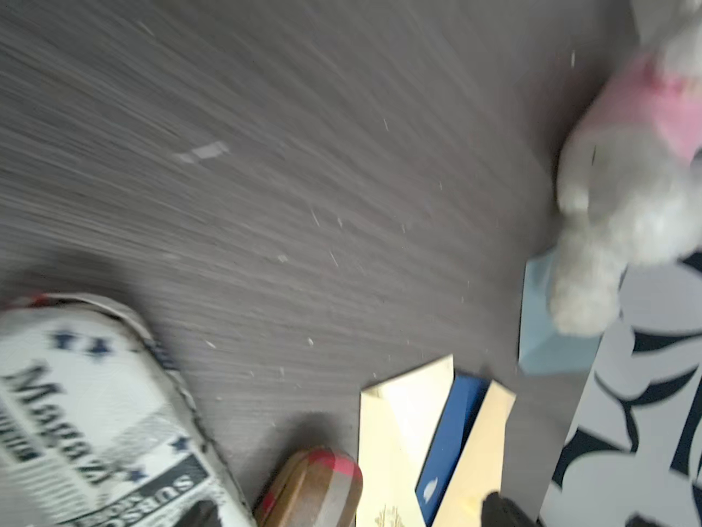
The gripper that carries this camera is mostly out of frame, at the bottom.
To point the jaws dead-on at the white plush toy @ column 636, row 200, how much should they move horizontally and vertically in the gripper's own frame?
19.6 cm right; 4.1 cm up
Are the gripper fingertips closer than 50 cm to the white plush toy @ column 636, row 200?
yes
